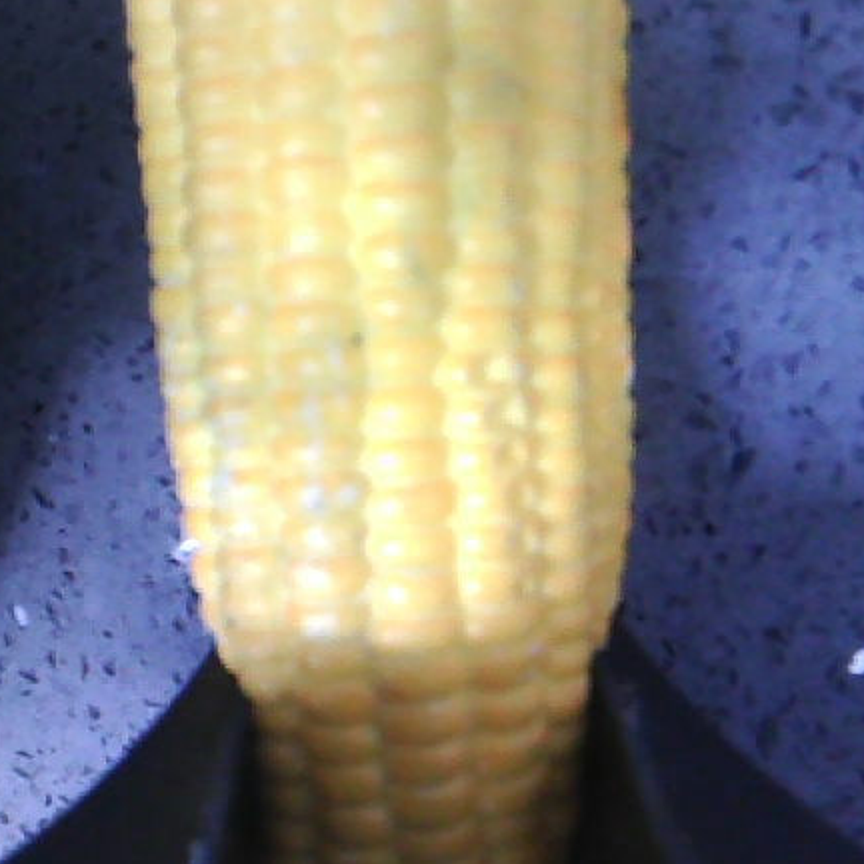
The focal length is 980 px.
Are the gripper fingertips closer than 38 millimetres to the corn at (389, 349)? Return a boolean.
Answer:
false
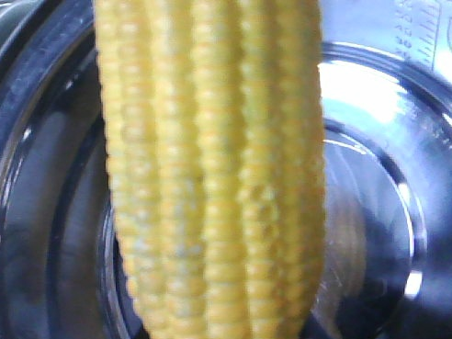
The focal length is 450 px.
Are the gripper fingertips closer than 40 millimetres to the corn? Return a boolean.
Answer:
false
